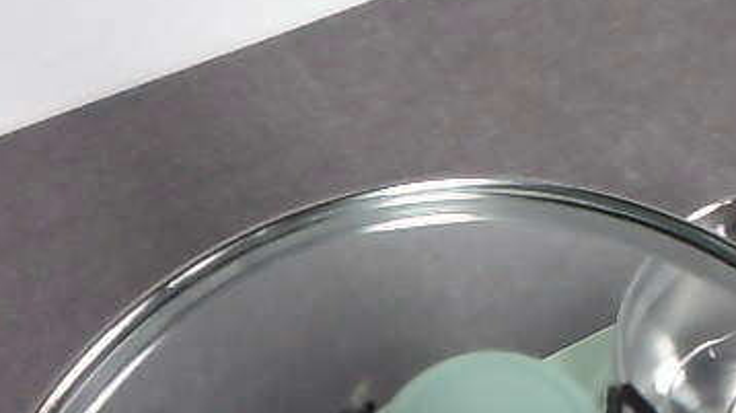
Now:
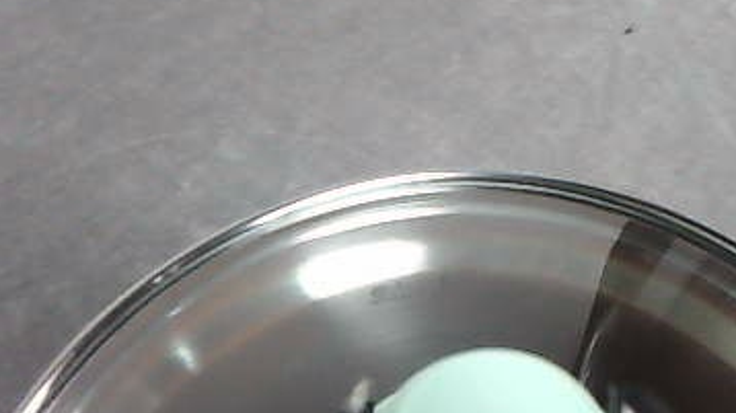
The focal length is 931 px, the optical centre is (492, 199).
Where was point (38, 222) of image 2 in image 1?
[531, 141]
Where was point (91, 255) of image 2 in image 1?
[562, 171]
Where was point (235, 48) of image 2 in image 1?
[666, 57]
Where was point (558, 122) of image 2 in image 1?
out of view
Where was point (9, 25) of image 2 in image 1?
[520, 6]
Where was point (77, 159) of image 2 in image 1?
[557, 107]
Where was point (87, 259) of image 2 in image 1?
[560, 173]
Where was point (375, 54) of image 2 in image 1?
out of view
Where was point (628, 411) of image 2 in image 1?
on the gripper
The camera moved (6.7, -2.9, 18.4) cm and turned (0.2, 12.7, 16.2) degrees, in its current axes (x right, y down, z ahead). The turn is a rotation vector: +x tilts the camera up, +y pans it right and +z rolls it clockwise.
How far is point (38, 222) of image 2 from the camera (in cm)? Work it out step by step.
In image 1: (531, 141)
Lens distortion: small
Corrected for the turn = (531, 141) rotated by (-0.2, -12.7, -16.2) degrees = (308, 164)
Disparity in x = 308 - 38 = 270 px
Pixels from centre = 308 - 492 = -184 px
Depth = (focal length · move right - pixels from centre · move ahead) / disparity = (931 · 6.7 - (-184) · 18.4) / 270 = (6237.7 - (-3385.6)) / 270 = 9623.3 / 270 = 35.6 cm
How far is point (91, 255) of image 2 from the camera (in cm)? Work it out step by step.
In image 1: (562, 171)
Lens distortion: small
Corrected for the turn = (562, 171) rotated by (-0.2, -12.7, -16.2) degrees = (347, 185)
Disparity in x = 347 - 91 = 256 px
Pixels from centre = 347 - 492 = -145 px
Depth = (focal length · move right - pixels from centre · move ahead) / disparity = (931 · 6.7 - (-145) · 18.4) / 256 = (6237.7 - (-2668)) / 256 = 8905.7 / 256 = 34.8 cm
